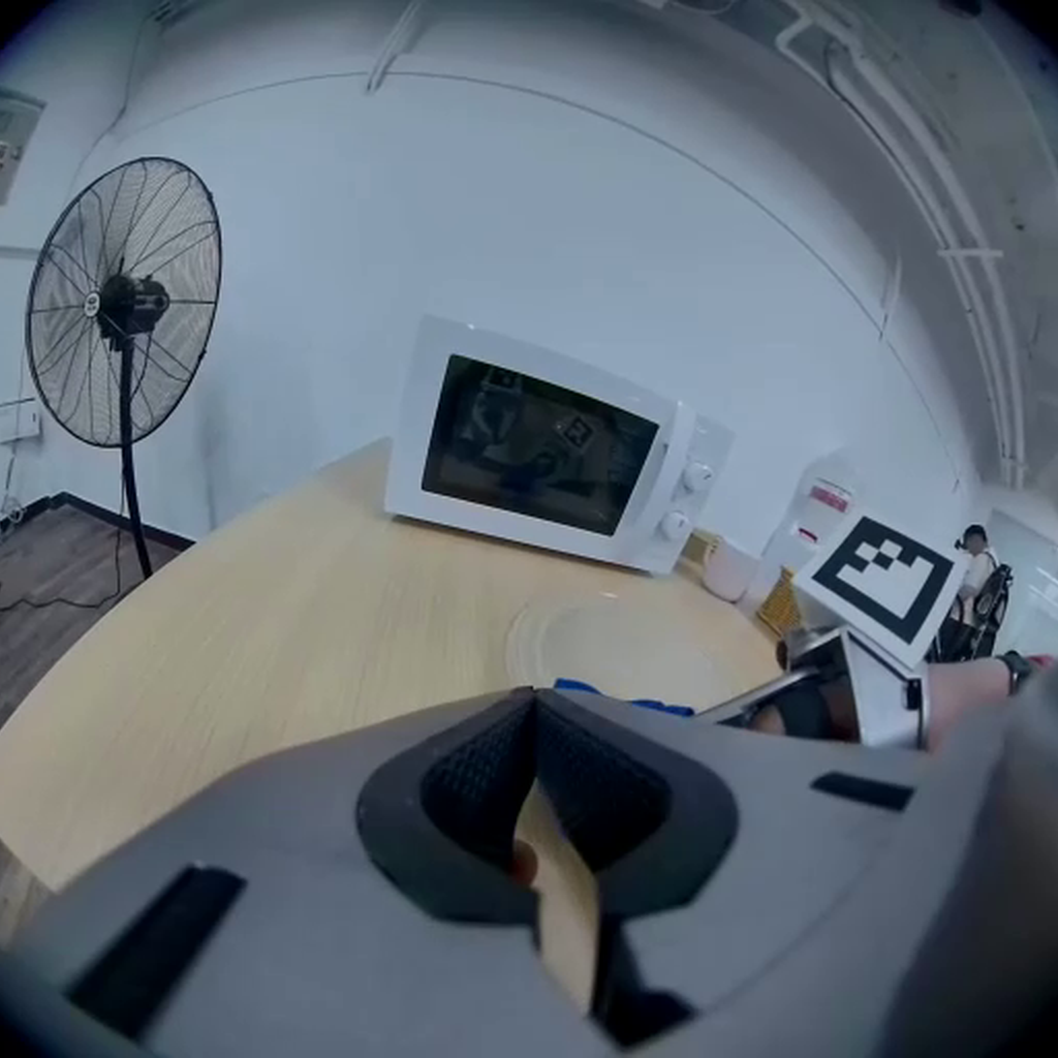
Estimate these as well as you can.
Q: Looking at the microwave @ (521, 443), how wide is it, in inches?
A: 9.2 in or so.
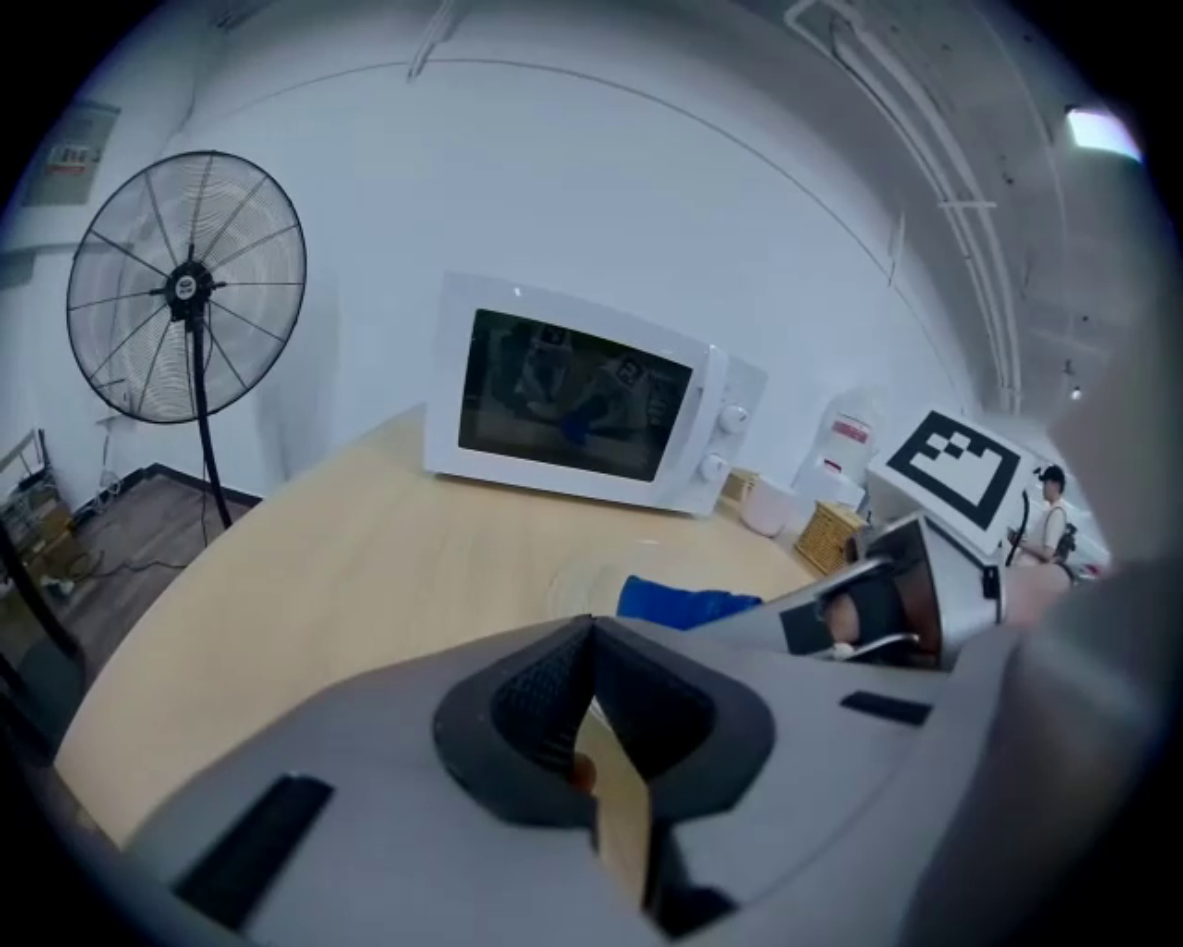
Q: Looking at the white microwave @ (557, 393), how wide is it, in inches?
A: 9.3 in or so.
